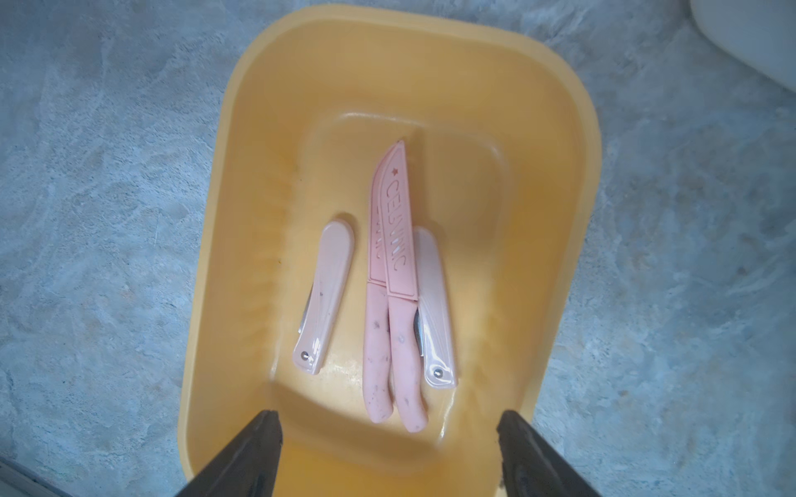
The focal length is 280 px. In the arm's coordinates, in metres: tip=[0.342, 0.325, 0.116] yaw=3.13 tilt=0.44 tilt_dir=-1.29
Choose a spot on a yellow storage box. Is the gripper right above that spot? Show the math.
Yellow storage box: at (214, 240)
Where the gripper would land: (407, 337)
Gap right in the picture: about -0.093 m
Gap up in the picture: about 0.058 m
Picture right, in the arm's axes = (cos(yaw), sin(yaw)) = (cos(3.13), sin(3.13)) = (-1.000, 0.012)
Picture up, in the arm's axes = (-sin(yaw), cos(yaw)) = (-0.012, -1.000)
Move = gap right * picture right + gap up * picture up = -0.093 * (-1.000, 0.012) + 0.058 * (-0.012, -1.000) = (0.092, -0.059) m
New position = tip + move = (0.342, 0.325) + (0.092, -0.059) = (0.434, 0.266) m
Distance to move = sqrt(0.092^2 + (-0.059)^2) = 0.109 m
Lined up (within 0.02 m)? 0.109 >= 0.02, so no
